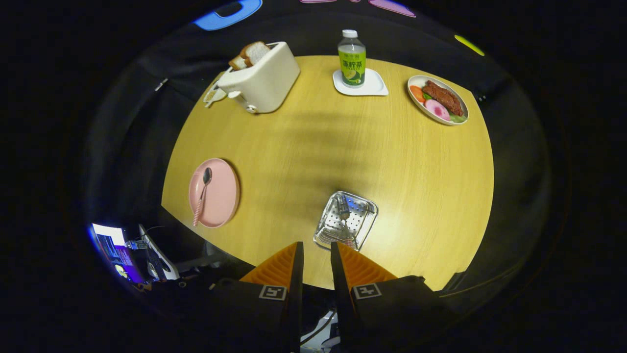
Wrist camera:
(1) Is it more than 7 in from the camera to point x=401, y=202?
Solution: Yes
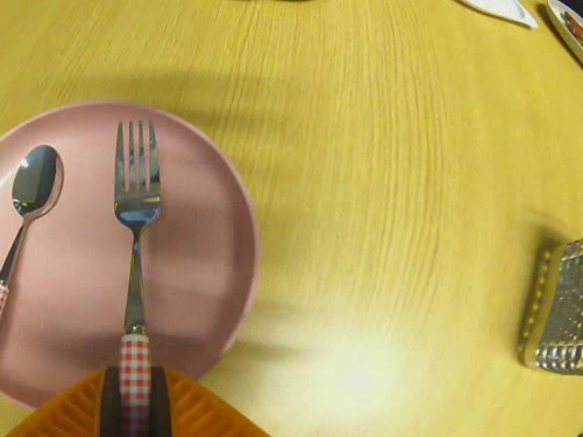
(2) Is it more than 5 in from the camera to the spoon seen at x=13, y=251?
Solution: Yes
